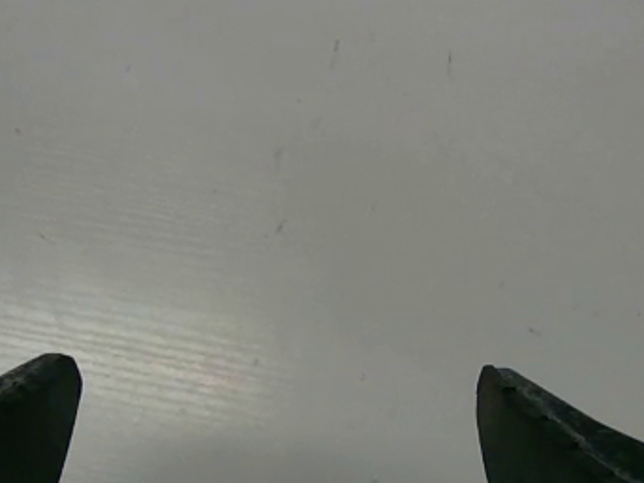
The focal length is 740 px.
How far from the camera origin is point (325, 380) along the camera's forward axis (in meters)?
0.364

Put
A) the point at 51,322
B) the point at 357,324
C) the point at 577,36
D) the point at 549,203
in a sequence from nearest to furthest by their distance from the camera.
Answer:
the point at 51,322 → the point at 357,324 → the point at 549,203 → the point at 577,36

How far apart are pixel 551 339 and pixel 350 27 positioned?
20.0 cm

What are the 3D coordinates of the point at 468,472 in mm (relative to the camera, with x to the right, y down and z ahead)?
(73, 116, 364)

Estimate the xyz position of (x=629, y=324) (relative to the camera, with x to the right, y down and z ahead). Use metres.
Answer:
(0.165, 0.045, 0.397)

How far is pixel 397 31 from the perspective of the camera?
1.366 feet

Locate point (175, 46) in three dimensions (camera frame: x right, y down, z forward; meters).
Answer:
(-0.077, -0.102, 0.393)

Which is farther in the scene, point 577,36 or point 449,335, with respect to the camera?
point 577,36

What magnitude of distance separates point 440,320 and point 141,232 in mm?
158

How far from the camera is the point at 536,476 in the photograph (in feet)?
0.358

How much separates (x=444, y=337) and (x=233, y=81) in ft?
0.566

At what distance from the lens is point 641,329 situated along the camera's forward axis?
0.397 m

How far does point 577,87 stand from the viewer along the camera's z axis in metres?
0.427

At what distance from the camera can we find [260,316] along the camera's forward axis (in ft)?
1.201

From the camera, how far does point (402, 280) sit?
38.3cm

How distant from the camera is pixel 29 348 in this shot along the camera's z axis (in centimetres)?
34.5

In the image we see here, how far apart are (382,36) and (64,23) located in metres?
0.169

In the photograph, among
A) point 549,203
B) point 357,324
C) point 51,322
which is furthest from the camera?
point 549,203

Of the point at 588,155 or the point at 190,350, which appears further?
the point at 588,155

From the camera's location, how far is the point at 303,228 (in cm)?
38.1

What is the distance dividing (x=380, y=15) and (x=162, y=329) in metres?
0.209

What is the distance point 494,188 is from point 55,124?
0.231 metres

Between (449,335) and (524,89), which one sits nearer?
(449,335)
